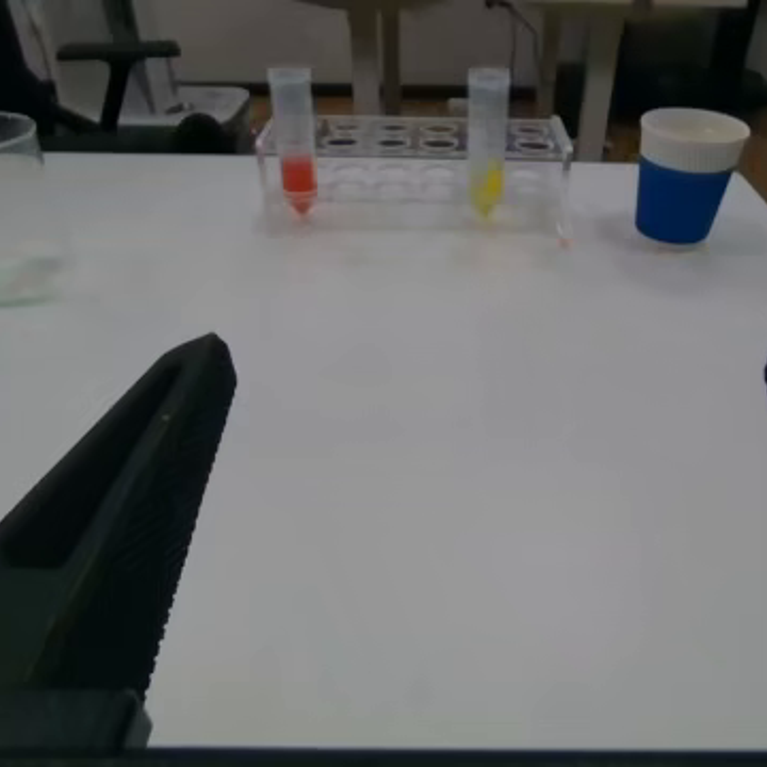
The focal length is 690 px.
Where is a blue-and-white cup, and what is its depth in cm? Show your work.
Location: (693, 137)
Opposite edges: (687, 242), (696, 109)
Apparent span = √((696 − 687)² + (242 − 109)²) = 133 px
Physical span ≈ 10.3 cm
Depth = focal length × physical span ÷ apparent span = 690 × 10.3 ÷ 133 = 53.4 cm
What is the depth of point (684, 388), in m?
0.409
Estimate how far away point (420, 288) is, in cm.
49.3
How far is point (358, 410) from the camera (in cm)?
38.7
